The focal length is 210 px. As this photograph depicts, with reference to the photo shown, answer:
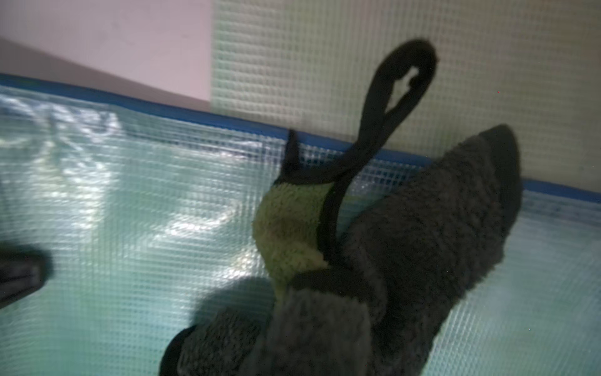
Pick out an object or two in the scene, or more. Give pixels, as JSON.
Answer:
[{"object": "bunched cloth", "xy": [406, 243]}]

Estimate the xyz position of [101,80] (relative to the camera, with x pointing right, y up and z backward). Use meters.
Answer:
(-0.088, 0.045, -0.094)

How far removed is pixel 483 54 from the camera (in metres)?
0.10

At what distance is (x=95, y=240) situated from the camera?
0.10 meters

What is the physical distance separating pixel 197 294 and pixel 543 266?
7.56 inches

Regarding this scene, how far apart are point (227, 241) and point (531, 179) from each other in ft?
0.53

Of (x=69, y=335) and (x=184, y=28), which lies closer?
(x=184, y=28)

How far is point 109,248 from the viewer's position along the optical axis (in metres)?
0.10

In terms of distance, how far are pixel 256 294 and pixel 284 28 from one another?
12.2cm

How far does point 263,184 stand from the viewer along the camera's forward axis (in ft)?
0.34

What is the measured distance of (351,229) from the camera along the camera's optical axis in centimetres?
10.7

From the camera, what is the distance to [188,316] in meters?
0.11

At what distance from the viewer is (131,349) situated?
11.7 centimetres

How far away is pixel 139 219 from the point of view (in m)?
0.10

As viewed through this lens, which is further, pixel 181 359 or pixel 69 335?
pixel 69 335

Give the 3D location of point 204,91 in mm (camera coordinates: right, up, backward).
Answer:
(-43, 41, -96)

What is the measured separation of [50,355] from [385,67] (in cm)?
22.4
